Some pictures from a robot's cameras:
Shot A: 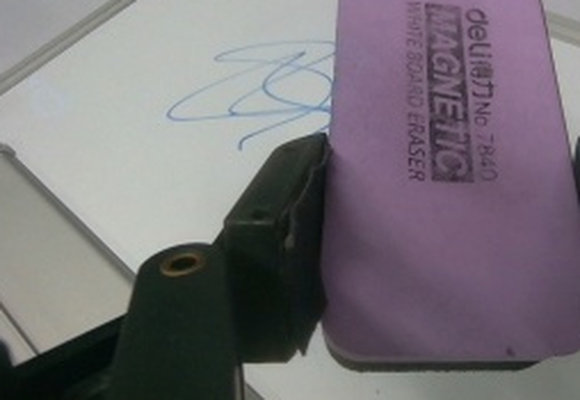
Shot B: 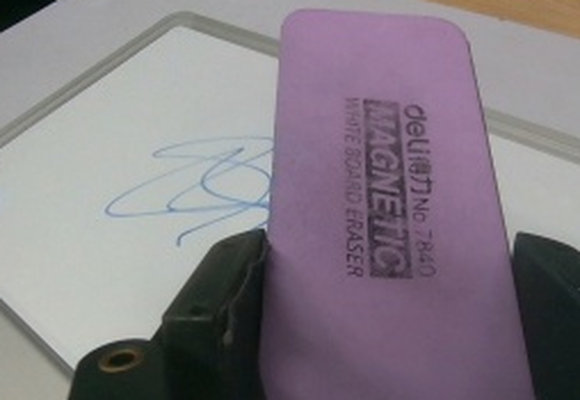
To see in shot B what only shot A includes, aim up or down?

Down

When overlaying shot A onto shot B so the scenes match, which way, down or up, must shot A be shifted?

Down

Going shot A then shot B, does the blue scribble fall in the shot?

Yes

